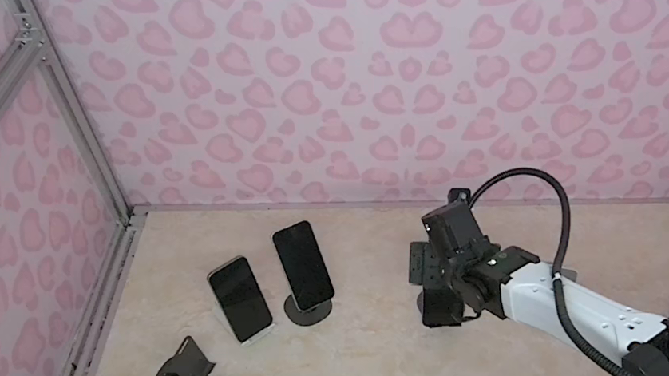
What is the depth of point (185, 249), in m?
1.171
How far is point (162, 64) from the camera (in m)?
1.015
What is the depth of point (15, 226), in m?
0.926
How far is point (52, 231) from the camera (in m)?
1.021
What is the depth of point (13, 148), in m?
0.928
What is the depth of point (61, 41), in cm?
97.5
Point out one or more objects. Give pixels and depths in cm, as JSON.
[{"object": "silver smartphone on round stand", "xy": [304, 267], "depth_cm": 98.7}, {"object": "dark round stand", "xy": [308, 316], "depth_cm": 104.9}]
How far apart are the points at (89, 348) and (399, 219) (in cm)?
62.1
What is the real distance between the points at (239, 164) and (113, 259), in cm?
31.8
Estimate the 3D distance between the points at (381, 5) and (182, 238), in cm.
58.3
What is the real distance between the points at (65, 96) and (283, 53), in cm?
37.9
